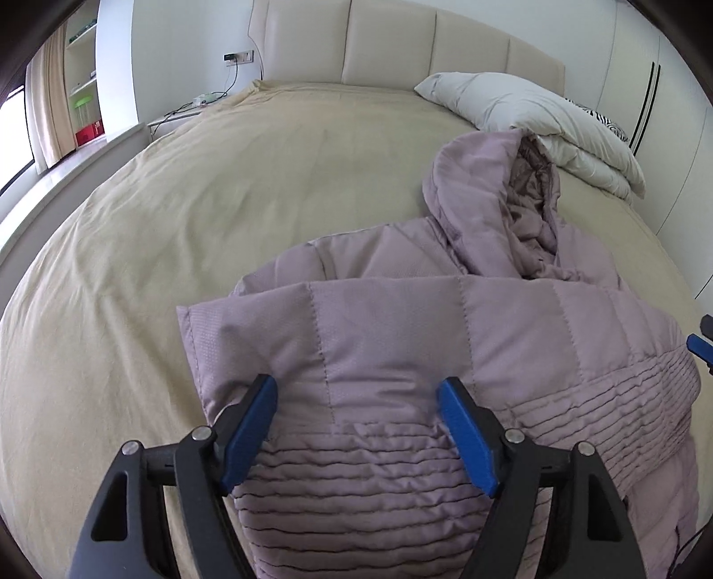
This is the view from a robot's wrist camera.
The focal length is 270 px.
The surface at 543,161 is how far from the camera?
[a] 298 mm
[b] 136 mm
Answer: a
How far is the surface at 321,94 from me, looking through this camera?
[a] 480 mm
[b] 3155 mm
[c] 899 mm
[d] 1684 mm
Answer: c
What depth would a depth sensor at the camera report for the surface at 446,156?
[a] 1141 mm
[b] 540 mm
[c] 121 mm
[d] 256 mm
Answer: d
How far apart, point to point, are the surface at 364,377 and the surface at 543,161?
[a] 212 mm
[b] 417 mm
Answer: b
